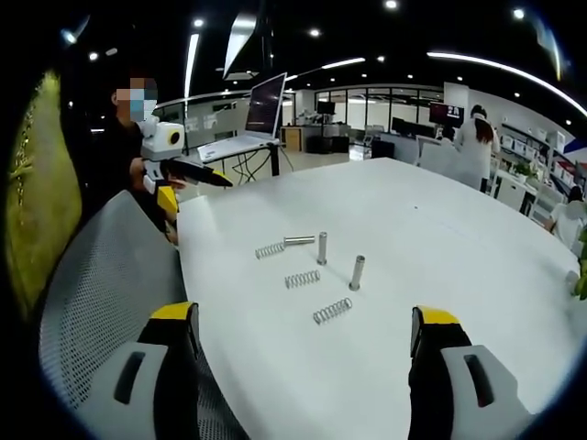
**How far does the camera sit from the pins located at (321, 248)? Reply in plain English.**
The scene depth at the pins located at (321, 248) is 1.0 feet.

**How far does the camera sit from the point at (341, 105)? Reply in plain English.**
The scene depth at the point at (341, 105) is 17.3 feet.

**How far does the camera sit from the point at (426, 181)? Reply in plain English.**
The scene depth at the point at (426, 181) is 2.4 feet.

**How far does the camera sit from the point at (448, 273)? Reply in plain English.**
The scene depth at the point at (448, 273) is 0.9 feet.

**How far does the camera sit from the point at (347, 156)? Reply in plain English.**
The scene depth at the point at (347, 156) is 15.6 feet.

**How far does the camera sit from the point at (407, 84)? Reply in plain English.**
The scene depth at the point at (407, 84) is 13.2 feet.

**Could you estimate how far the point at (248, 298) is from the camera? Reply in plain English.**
Relative to the camera, the point at (248, 298) sits at a depth of 0.8 feet.

